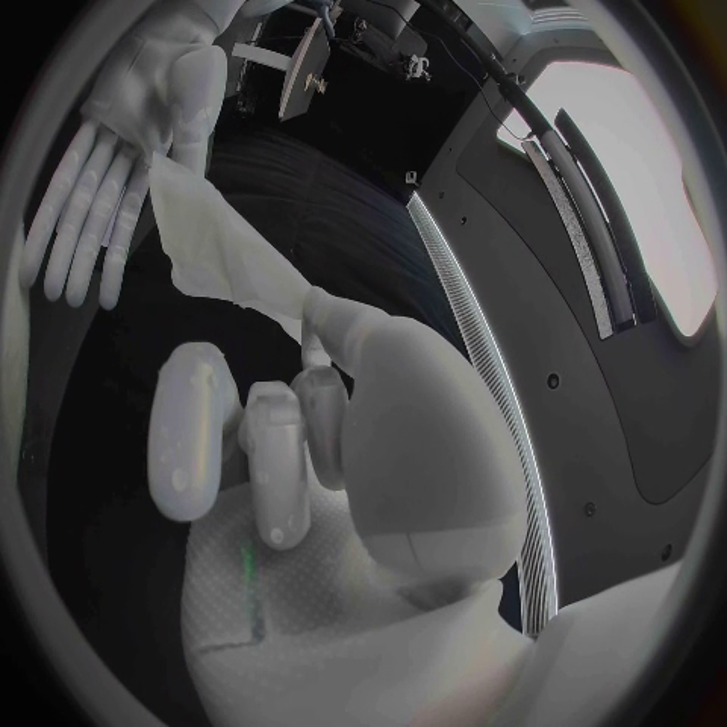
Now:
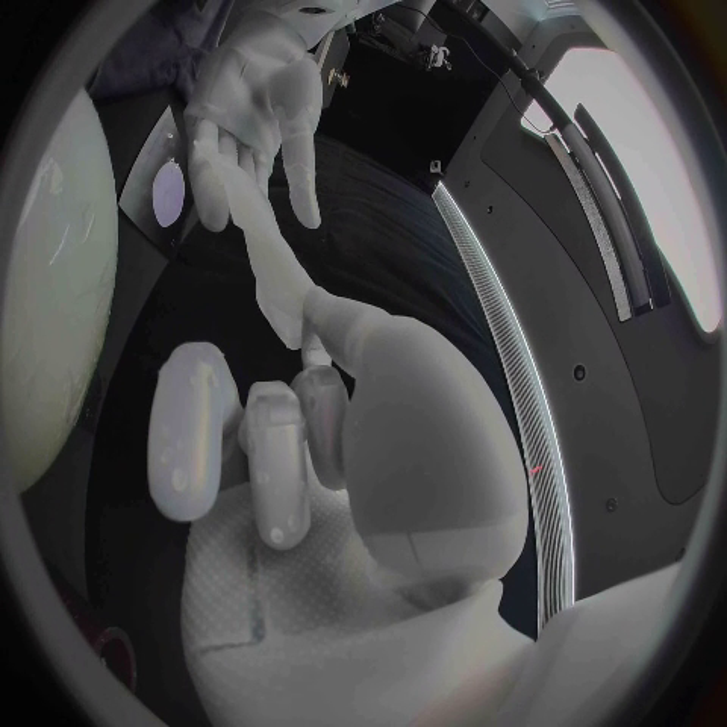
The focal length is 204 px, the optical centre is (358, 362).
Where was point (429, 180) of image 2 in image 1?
[404, 191]
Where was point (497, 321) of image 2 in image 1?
[470, 333]
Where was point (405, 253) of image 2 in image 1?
[377, 265]
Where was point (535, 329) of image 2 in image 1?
[509, 340]
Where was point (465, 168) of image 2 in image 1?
[440, 180]
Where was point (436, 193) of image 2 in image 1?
[411, 203]
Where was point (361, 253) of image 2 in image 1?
[330, 265]
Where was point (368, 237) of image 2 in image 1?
[339, 247]
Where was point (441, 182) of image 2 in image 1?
[416, 193]
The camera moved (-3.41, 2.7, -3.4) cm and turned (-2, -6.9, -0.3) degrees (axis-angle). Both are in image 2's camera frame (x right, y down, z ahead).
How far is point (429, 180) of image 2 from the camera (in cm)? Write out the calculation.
Same point in image 1: (404, 191)
Lens distortion: too large to triangulate
Depth by eye ~ 205.1 cm
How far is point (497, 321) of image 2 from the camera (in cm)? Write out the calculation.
Same point in image 1: (470, 333)
Lens distortion: too large to triangulate
Depth by eye ~ 132.3 cm
